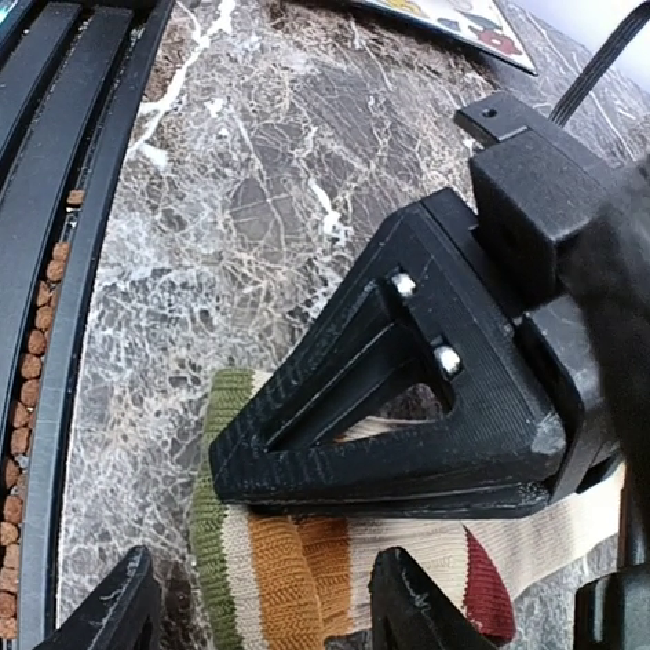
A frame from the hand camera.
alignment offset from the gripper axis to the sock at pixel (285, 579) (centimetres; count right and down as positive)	[+0.4, +1.5]
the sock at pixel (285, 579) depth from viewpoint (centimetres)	10.8
